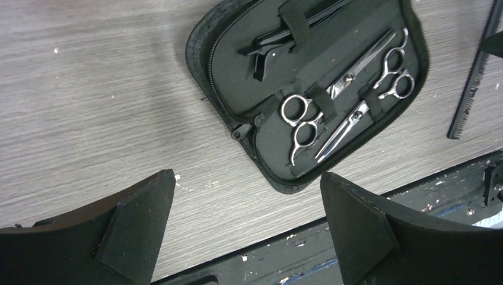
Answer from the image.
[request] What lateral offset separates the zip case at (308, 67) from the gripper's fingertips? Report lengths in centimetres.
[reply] right: 5.6 cm
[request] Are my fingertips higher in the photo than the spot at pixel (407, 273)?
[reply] yes
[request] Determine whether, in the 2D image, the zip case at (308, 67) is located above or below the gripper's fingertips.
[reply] above
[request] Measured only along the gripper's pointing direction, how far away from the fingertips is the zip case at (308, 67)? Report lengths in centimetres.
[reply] 12.2 cm
